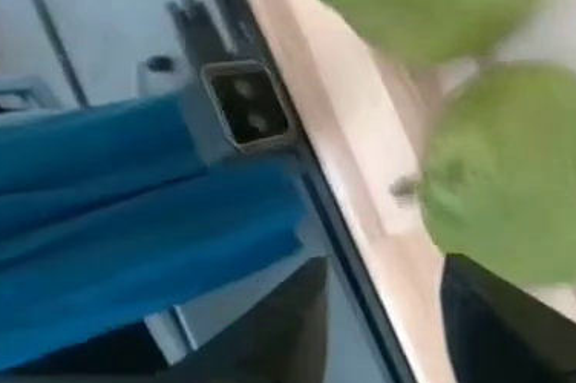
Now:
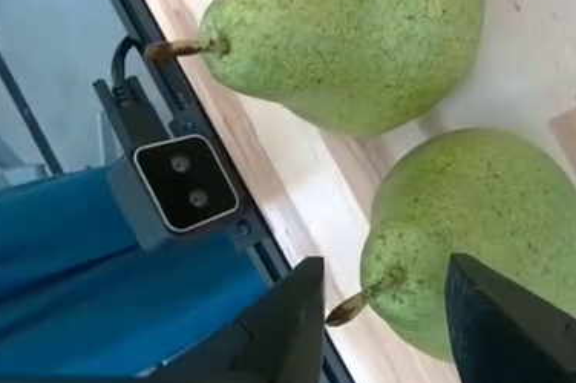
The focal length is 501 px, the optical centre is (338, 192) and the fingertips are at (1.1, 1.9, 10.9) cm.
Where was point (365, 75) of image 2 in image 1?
out of view
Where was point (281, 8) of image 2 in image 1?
out of view
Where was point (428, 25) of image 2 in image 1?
out of view
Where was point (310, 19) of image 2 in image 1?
out of view
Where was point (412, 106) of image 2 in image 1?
[474, 34]
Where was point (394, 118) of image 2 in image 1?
[454, 46]
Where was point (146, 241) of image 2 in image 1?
[207, 156]
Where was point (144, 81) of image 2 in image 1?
[210, 9]
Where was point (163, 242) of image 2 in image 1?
[223, 158]
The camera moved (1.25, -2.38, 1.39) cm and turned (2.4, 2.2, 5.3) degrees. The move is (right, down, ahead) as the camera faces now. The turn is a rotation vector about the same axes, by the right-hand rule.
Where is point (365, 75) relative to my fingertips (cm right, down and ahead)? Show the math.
Match in image 1: out of view, so can't triangulate
Depth ≈ 14.4 cm
Right of the camera = (x - centre x) * depth / focal length = (365 - 338) * 14.4 / 501 = 0.8 cm
Down from the camera = (y - centre y) * depth / focal length = (75 - 192) * 14.4 / 501 = -3.4 cm
From the fingertips = (right, down, depth) - fingertips = (0.8, -3.4, 14.4) - (1.1, 1.9, 10.9) = (-0.3, -5.3, 3.5) cm
Between the fingers? no
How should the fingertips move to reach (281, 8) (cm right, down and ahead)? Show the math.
Match in image 1: out of view, so can't triangulate
Depth ≈ 12.6 cm
Right of the camera = (x - centre x) * depth / focal length = (281 - 338) * 12.6 / 501 = -1.4 cm
Down from the camera = (y - centre y) * depth / focal length = (8 - 192) * 12.6 / 501 = -4.6 cm
From the fingertips = (right, down, depth) - fingertips = (-1.4, -4.6, 12.6) - (1.1, 1.9, 10.9) = (-2.5, -6.5, 1.7) cm
Between the fingers? no
